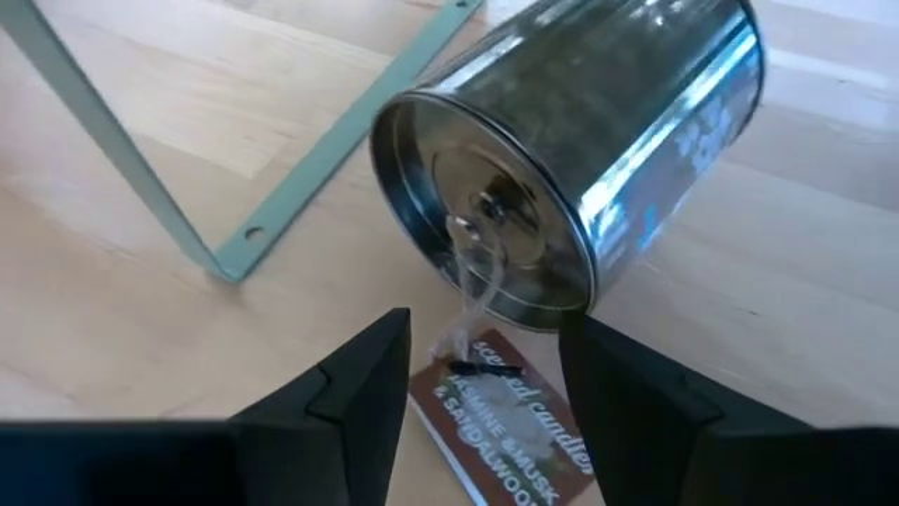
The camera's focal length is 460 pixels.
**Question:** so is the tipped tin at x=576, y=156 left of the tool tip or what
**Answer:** No.

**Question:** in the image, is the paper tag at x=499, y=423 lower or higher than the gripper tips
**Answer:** The paper tag at x=499, y=423 is lower in the image.

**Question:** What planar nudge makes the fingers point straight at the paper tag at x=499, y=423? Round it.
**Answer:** 0 centimeters right and 4 centimeters down to line up with the paper tag at x=499, y=423.

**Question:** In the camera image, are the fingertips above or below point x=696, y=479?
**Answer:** In the camera image, the fingertips are above point x=696, y=479.

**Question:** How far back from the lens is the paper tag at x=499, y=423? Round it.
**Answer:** The camera is 13 centimeters from the paper tag at x=499, y=423.

